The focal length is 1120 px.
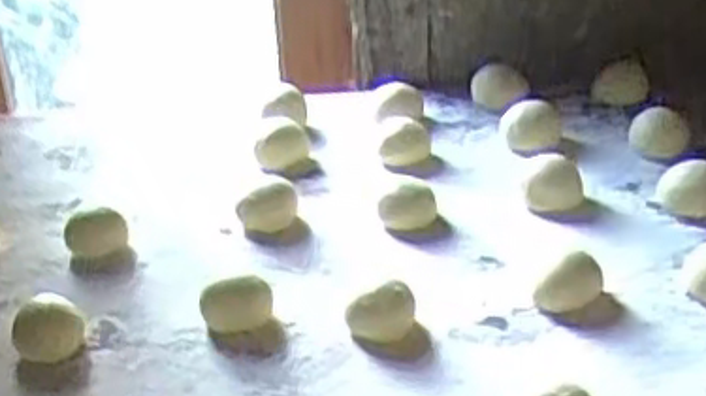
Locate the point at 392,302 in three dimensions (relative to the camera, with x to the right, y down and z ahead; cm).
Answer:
(1.8, 4.8, 50.8)

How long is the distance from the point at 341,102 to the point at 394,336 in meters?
0.309

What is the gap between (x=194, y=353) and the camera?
515mm

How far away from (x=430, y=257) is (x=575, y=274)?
0.084 meters

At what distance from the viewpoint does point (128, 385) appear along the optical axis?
497 mm

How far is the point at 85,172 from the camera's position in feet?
2.344

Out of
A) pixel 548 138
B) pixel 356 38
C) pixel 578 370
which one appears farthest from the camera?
pixel 356 38

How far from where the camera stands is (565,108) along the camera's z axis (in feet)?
2.306

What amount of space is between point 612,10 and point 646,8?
0.035 m

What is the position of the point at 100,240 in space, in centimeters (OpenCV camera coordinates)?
(-13.6, 2.3, 60.1)

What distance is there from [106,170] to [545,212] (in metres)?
0.546

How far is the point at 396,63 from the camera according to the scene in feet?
2.674

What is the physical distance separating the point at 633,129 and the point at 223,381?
30.6cm

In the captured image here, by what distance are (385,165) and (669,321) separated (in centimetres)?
21.1

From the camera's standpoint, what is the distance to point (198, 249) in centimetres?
60.8

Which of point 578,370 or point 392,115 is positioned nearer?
point 578,370

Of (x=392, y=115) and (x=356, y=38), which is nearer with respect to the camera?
(x=392, y=115)

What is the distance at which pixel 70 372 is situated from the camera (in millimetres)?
512

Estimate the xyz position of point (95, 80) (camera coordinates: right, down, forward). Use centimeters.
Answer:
(-22.8, -10.4, 98.7)

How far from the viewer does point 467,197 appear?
2.053 ft

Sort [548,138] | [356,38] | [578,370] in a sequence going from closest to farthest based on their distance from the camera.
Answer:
[578,370] → [548,138] → [356,38]

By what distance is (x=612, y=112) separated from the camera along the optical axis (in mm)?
704

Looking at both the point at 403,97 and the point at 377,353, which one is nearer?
the point at 377,353
